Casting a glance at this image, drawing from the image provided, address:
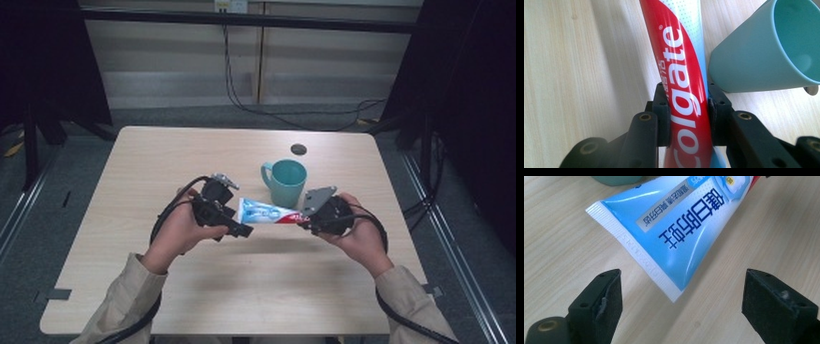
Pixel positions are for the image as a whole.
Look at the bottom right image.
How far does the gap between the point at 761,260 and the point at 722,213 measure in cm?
15.1

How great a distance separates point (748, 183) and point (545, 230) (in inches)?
6.99

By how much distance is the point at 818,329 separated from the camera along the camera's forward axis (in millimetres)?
68

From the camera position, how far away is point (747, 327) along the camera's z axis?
206 mm

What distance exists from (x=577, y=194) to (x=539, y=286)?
102 mm

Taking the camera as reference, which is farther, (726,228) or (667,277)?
(726,228)

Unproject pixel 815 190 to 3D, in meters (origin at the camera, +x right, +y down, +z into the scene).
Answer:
(0.219, -0.106, 0.325)

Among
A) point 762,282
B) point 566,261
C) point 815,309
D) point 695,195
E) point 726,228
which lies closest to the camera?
point 815,309

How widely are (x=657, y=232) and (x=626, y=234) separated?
1.5cm

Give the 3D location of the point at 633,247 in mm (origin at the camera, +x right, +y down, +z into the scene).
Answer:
(-19, -6, 97)

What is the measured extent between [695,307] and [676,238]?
4.48 inches

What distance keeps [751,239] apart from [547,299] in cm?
22.8

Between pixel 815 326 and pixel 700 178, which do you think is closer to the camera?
pixel 815 326

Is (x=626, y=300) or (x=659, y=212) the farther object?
(x=626, y=300)

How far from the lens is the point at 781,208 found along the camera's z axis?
289 mm

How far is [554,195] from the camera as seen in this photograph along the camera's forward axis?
204 millimetres

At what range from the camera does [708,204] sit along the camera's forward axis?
0.11 m

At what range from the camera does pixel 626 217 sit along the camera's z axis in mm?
97

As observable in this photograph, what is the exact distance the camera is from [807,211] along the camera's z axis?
303 millimetres

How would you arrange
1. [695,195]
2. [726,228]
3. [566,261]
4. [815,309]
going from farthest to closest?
[726,228] > [566,261] > [695,195] > [815,309]

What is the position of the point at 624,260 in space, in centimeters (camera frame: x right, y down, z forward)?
(-4.7, 0.1, 19.8)

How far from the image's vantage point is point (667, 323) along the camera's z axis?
0.19 m

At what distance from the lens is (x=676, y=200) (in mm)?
107
